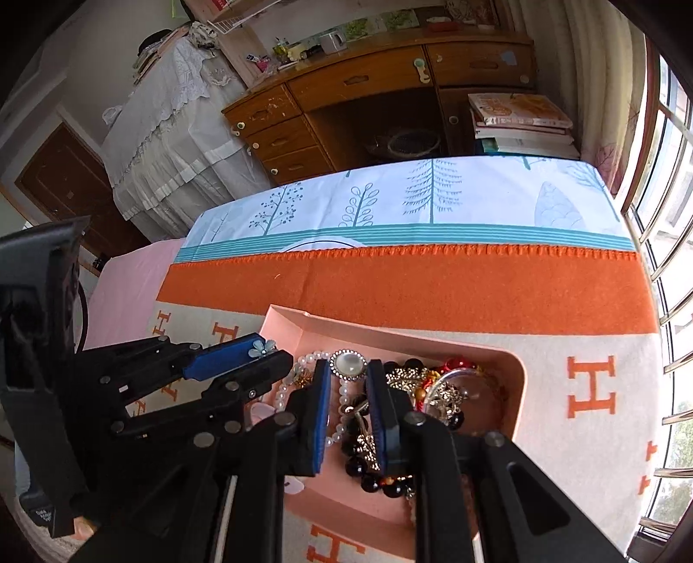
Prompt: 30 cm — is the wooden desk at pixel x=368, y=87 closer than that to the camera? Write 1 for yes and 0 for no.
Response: 0

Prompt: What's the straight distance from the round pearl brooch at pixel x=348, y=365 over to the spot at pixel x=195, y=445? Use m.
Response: about 0.081 m

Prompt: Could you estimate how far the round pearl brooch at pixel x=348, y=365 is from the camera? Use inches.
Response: about 5.0 in

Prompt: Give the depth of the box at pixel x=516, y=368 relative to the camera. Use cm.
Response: about 11.9 cm

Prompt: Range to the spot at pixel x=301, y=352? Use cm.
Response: about 21.8 cm

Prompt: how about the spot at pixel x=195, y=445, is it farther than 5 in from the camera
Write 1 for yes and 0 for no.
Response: 0

